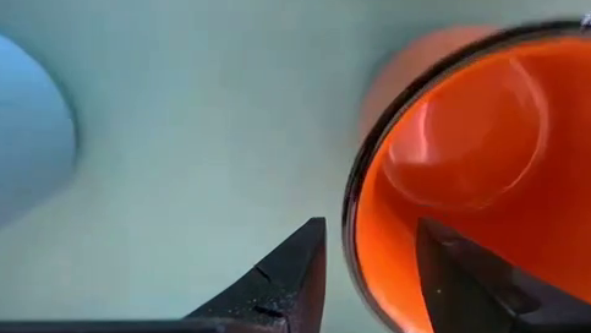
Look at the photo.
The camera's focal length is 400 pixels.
[request] Tell me how far the end effector's fingertips are from the orange mug near (541,185). Give it in inches.
[reply] 4.4 inches.
